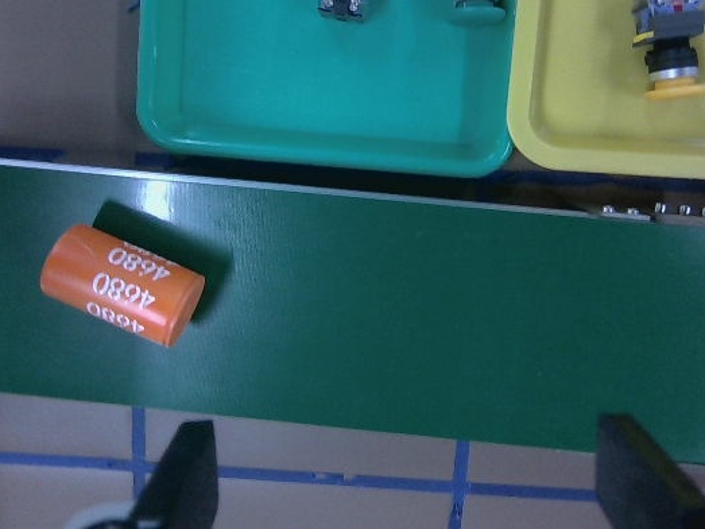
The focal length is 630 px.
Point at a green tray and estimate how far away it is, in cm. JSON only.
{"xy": [255, 77], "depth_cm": 43.5}
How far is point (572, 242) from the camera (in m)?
0.371
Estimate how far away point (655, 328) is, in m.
0.376
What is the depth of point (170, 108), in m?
0.431
